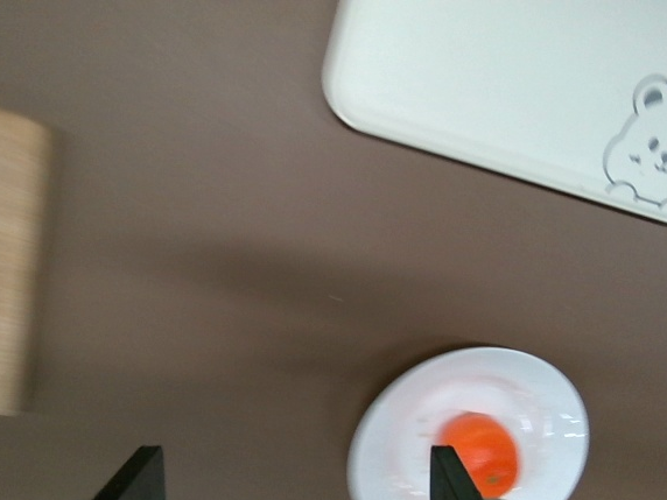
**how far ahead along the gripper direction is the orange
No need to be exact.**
The forward distance from the fingertips along the gripper's axis to the orange is 0.25 m.

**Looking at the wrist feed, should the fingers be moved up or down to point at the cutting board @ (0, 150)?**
In the camera picture, the jaws need to travel toward the cutting board @ (0, 150) by going up.

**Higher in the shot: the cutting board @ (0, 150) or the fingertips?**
In the shot, the cutting board @ (0, 150) appears higher than the fingertips.

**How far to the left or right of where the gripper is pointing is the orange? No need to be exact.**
The sideways correction needed to align the end effector with the orange is 0.16 m to the right.

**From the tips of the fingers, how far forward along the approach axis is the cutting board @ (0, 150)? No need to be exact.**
The axial distance from the jaws to the cutting board @ (0, 150) is 0.18 m.

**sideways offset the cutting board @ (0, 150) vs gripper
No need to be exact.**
The arm's lateral step to align the jaws with the cutting board @ (0, 150) is 0.23 m to the left.

